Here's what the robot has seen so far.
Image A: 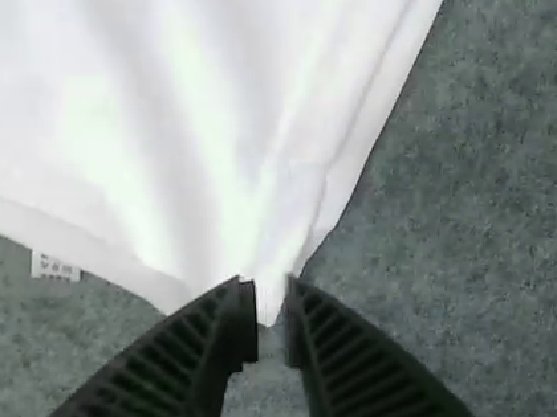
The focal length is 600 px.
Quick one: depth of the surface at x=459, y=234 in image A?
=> 18.2 cm
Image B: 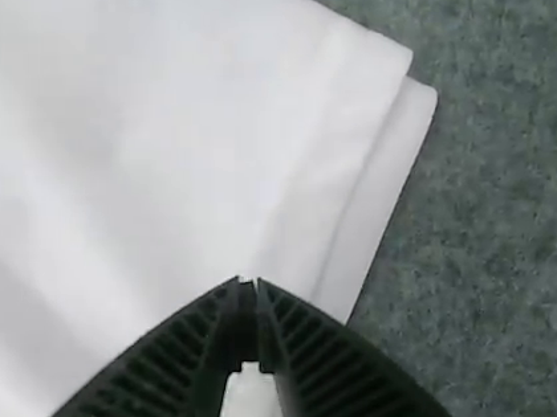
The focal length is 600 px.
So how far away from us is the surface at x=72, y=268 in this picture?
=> 13.7 cm
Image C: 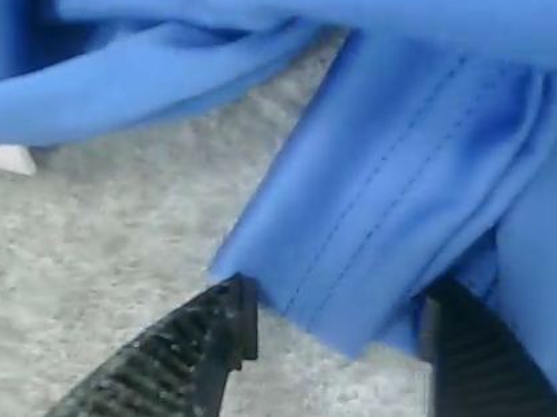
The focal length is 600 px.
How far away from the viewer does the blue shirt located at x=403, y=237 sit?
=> 11.4 cm
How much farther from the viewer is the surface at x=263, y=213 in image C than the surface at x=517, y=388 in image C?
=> 2.4 cm
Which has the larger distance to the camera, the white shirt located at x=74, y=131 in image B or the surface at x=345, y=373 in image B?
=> the white shirt located at x=74, y=131 in image B
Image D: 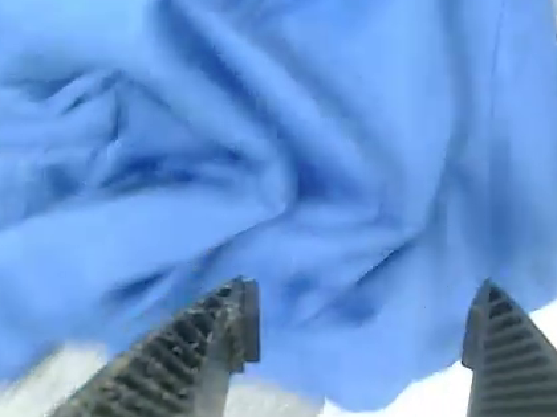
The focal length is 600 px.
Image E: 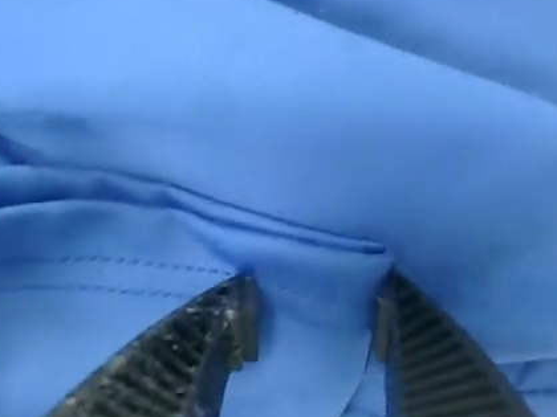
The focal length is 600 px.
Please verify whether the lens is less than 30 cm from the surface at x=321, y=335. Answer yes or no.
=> yes
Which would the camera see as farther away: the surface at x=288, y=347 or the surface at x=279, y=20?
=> the surface at x=288, y=347
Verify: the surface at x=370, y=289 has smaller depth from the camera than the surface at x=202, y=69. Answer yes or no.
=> no
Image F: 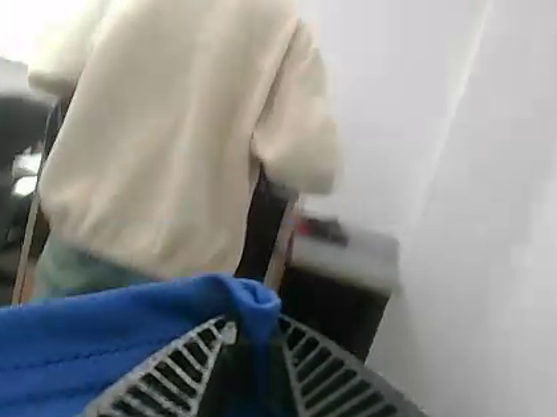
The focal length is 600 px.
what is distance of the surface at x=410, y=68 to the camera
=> 188.6 cm
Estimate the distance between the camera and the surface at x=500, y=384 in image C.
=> 9.4 cm
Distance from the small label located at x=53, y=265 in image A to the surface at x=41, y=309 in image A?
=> 1.4 cm
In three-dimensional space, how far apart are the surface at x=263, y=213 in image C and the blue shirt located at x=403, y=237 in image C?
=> 2.7 cm
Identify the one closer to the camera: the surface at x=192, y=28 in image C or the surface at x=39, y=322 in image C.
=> the surface at x=192, y=28 in image C
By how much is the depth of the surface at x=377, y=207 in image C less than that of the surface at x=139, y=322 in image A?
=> 6.2 cm
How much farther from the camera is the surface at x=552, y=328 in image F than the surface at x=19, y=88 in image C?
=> 109.7 cm
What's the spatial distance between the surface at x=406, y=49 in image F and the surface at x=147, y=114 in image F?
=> 117.9 cm
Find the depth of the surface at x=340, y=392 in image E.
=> 13.8 cm
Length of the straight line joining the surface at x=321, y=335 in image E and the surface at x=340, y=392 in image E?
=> 1.5 cm
